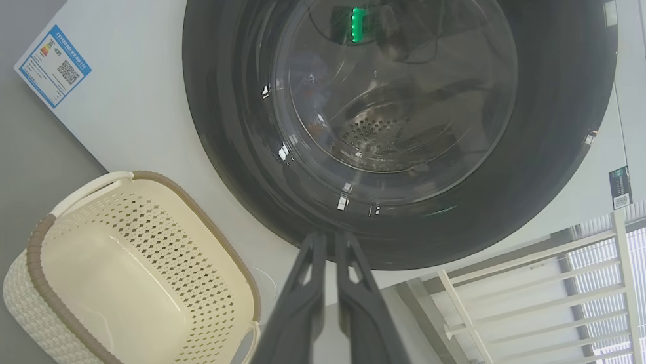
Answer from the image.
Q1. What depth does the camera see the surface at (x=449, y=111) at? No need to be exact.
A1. 0.39 metres.

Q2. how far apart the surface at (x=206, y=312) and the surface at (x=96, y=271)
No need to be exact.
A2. 0.16 metres.

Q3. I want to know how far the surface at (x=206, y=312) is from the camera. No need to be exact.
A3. 0.49 metres.

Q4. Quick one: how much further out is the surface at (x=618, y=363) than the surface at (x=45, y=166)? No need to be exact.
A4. 0.86 metres.

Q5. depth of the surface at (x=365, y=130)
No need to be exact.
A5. 0.43 metres.

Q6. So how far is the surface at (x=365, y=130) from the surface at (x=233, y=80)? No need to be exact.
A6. 0.18 metres.

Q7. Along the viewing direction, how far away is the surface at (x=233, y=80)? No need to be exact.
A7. 0.38 metres.

